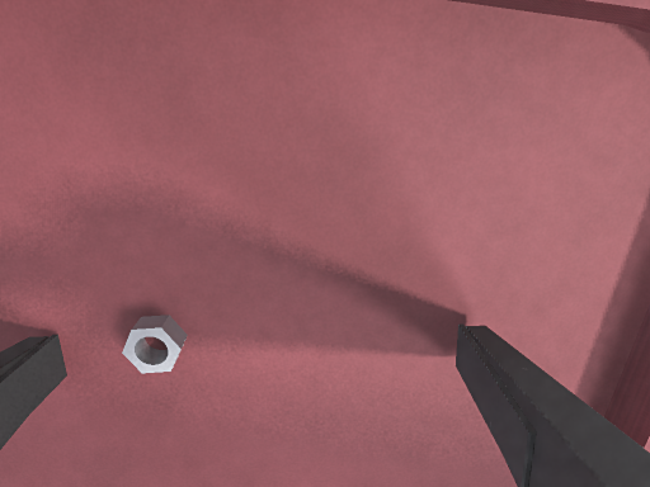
- How far off is the nut at (150, 354) from whoever took this picture?
- Roughly 4.5 inches.
- Need to know if the tray at (318, 230) is further from the camera than the spot at pixel (602, 412). Reply YES or NO.
- NO.
- What is the depth value of the spot at pixel (9, 400)?
- Roughly 3.8 inches.
- Please report the distance between the lens and the spot at pixel (255, 142).
- Roughly 3.9 inches.
